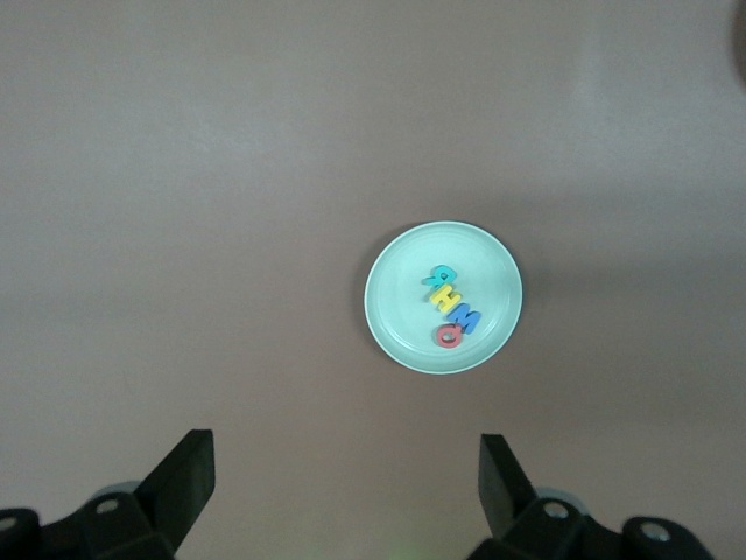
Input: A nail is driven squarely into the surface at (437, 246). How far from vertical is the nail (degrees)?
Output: about 4 deg
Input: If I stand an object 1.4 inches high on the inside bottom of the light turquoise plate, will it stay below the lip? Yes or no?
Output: no
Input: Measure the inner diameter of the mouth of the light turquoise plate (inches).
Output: about 7.5 inches
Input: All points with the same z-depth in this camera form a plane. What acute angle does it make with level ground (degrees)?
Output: about 13 deg
